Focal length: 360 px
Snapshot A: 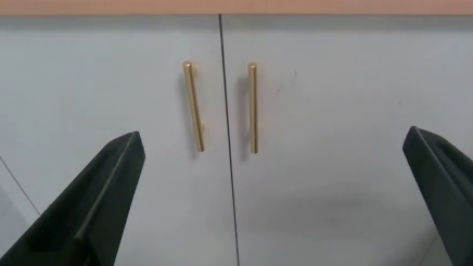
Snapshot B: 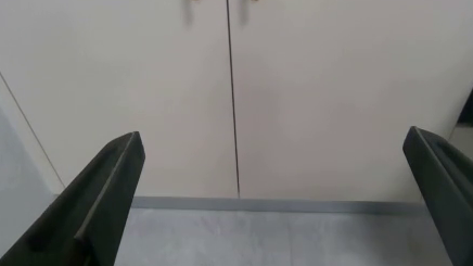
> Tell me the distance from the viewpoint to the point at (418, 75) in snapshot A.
44.2 centimetres.
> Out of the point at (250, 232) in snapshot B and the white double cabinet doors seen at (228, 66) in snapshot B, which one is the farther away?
The point at (250, 232) in snapshot B.
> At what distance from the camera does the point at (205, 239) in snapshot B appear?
86.9 centimetres.
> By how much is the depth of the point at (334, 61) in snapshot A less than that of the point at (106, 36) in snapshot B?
12.6 centimetres.
